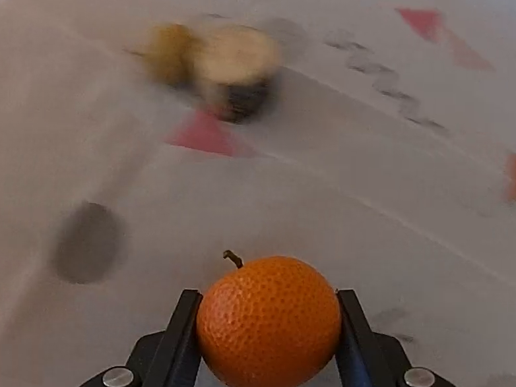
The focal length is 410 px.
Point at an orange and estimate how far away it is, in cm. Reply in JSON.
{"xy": [270, 320], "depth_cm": 9.3}
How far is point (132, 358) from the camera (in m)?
0.085
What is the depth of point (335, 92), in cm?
16.9
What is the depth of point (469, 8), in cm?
19.1
